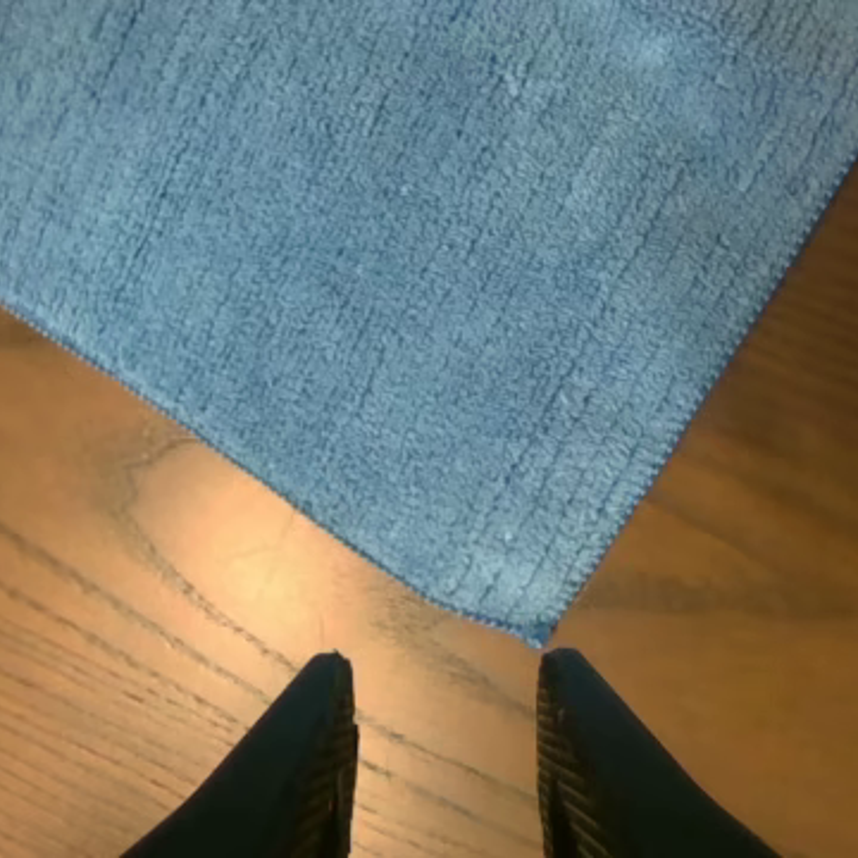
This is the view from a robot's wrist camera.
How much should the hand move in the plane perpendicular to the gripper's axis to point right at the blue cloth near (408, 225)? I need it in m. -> 0.008 m left, 0.036 m up
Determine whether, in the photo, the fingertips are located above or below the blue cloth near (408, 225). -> below
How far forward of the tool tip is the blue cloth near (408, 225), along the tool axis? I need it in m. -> approximately 0.128 m
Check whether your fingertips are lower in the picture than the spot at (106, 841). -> no
